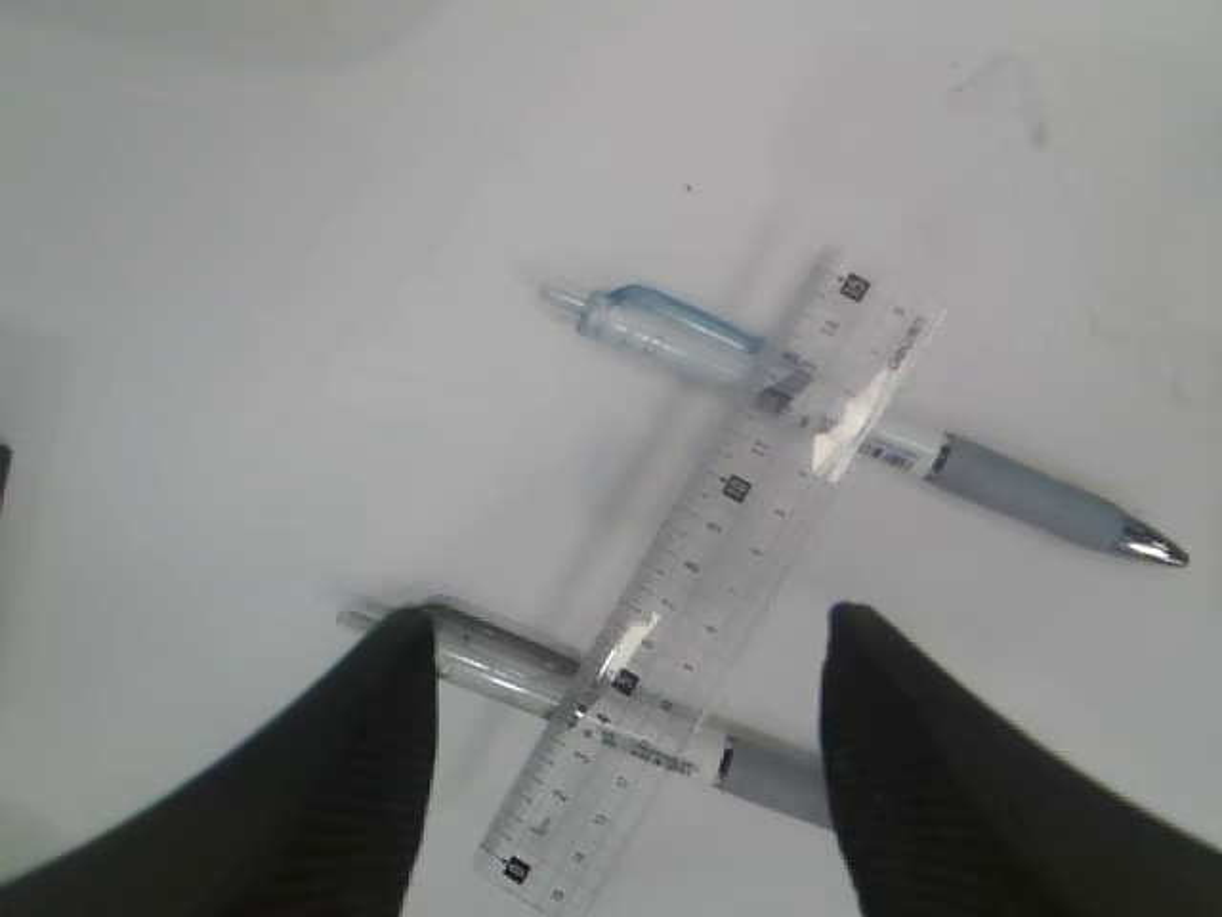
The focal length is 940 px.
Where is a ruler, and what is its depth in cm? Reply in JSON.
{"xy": [791, 430], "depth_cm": 20.4}
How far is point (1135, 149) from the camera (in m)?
0.199
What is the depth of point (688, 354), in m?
0.205
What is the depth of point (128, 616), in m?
0.234
